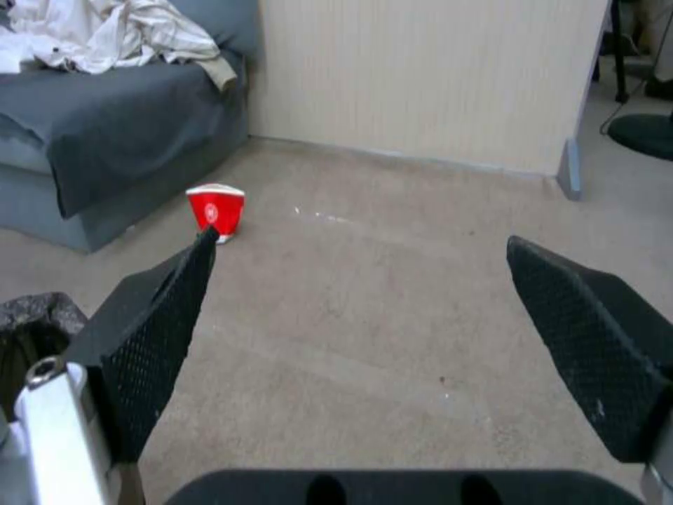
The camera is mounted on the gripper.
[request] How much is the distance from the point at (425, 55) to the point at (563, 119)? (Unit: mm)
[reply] 465
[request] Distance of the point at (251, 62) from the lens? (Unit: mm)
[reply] 1318
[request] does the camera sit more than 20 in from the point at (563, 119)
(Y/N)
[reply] Y.
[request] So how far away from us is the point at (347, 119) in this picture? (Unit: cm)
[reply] 129.2
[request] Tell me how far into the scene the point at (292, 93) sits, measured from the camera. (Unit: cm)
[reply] 131.7
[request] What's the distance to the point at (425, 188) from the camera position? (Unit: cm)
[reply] 110.3
